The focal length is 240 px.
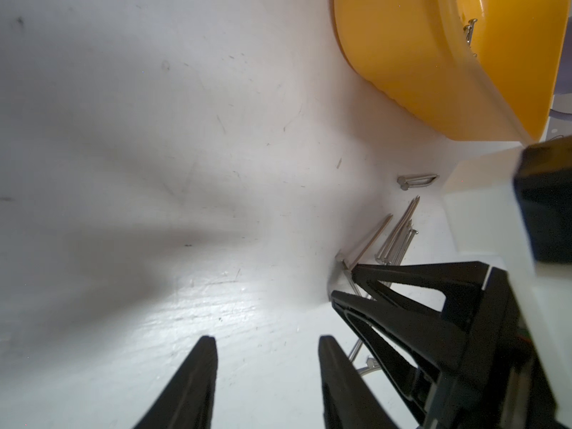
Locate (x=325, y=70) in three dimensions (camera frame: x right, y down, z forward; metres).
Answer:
(0.024, -0.083, 0.149)

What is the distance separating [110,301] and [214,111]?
90mm

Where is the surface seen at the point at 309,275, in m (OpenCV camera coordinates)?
(0.015, 0.039, 0.166)

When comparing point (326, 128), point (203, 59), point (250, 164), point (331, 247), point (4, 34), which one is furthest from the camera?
point (331, 247)

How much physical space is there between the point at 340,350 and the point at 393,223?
164 millimetres

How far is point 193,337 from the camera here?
121 mm

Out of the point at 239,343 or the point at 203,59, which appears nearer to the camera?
the point at 203,59

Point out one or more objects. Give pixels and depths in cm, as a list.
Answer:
- storage box [413,73]: 14.1 cm

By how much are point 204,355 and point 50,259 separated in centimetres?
6.5

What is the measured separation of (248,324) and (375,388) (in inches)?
7.23

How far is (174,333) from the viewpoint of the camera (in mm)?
115

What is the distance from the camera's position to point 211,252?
0.394 ft

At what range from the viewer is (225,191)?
0.394 ft

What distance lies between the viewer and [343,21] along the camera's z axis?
0.137m

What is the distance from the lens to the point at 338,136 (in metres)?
0.164

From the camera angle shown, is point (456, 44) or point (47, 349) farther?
point (456, 44)

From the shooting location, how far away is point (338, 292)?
0.580ft

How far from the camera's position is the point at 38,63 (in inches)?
2.89
